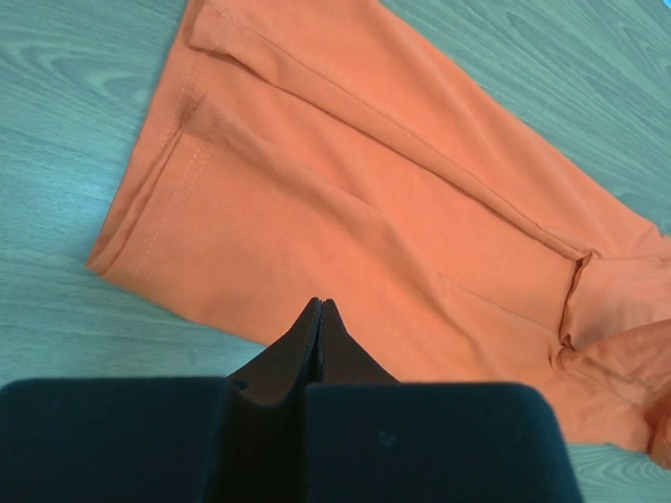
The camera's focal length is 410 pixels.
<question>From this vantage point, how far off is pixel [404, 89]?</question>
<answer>27.9 cm</answer>
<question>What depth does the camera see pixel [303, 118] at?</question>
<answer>24.7 cm</answer>
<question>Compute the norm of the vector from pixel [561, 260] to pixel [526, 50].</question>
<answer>18.6 cm</answer>
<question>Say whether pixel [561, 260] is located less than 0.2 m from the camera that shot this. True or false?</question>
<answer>false</answer>
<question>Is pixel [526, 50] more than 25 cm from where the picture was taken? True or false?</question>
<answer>true</answer>
